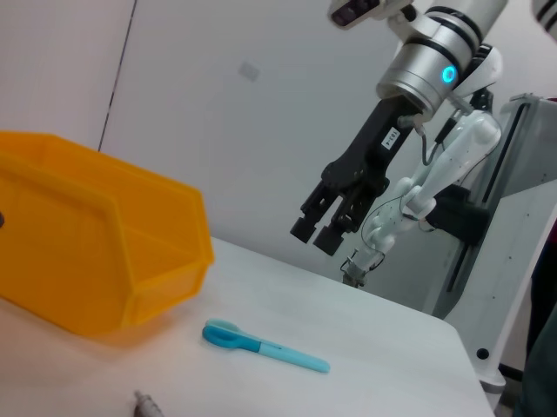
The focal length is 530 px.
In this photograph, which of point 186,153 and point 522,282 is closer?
point 186,153

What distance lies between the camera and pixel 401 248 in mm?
2229

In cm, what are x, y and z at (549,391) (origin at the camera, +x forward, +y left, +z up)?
(133.3, -69.1, -45.2)

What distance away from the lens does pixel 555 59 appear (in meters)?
2.206

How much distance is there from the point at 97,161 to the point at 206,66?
338 millimetres

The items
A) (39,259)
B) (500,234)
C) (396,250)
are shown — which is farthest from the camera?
(396,250)

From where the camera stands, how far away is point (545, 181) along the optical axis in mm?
1849

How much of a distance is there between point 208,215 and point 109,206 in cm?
47.1

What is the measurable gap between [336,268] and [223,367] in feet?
5.712

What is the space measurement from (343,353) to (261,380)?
133 mm

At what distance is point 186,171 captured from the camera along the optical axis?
839 mm

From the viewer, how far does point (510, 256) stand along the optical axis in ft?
6.119

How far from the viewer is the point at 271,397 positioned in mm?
417

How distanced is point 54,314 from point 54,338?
0.87 inches

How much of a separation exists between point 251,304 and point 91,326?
218 millimetres

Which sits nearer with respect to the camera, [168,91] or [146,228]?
[146,228]

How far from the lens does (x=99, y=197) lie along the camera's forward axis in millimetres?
378

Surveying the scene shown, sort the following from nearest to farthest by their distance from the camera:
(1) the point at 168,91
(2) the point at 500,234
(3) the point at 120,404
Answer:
(3) the point at 120,404 < (1) the point at 168,91 < (2) the point at 500,234

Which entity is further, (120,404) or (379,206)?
(379,206)

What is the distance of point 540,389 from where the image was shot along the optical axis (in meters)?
1.354

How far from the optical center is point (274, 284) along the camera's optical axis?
0.684m

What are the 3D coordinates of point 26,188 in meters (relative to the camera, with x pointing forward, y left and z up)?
(0.404, 0.185, 0.016)

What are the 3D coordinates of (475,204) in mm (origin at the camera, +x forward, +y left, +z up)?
(1968, -748, 23)
